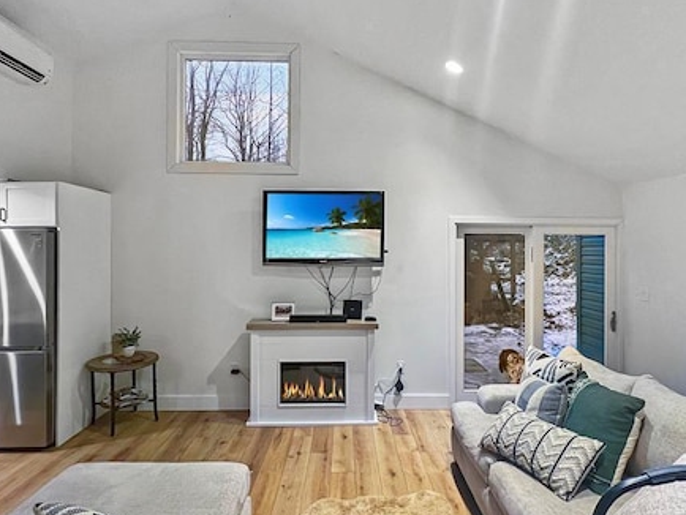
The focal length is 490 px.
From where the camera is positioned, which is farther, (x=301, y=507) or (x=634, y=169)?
(x=634, y=169)

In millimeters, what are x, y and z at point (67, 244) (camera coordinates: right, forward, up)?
(-2181, 3968, 119)

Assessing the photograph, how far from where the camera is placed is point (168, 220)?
4.68 metres

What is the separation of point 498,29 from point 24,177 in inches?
152

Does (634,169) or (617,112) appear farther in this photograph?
(634,169)

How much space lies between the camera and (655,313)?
4188mm

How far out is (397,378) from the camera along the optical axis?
185 inches

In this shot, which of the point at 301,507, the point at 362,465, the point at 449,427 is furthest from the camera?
the point at 449,427

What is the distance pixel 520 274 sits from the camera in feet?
15.8

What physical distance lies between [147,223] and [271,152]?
1339 mm

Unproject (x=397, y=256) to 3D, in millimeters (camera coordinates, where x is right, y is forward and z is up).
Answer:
(523, 4683, 19)

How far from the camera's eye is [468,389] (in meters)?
4.80

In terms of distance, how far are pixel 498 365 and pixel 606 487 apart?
2639 mm

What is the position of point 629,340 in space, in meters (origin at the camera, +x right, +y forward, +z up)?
(2.70, 4.62, -0.77)

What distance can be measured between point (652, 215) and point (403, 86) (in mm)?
2498

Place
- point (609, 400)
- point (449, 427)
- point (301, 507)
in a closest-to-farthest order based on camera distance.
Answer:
point (609, 400), point (301, 507), point (449, 427)

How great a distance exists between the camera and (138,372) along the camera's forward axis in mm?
4743

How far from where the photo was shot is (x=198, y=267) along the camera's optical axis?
469 centimetres

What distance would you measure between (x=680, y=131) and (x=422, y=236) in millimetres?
2227

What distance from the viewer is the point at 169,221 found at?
4.68 metres

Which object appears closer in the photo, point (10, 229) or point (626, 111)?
point (626, 111)

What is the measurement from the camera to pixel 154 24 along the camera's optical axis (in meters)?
4.43

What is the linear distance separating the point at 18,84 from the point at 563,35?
4039 millimetres
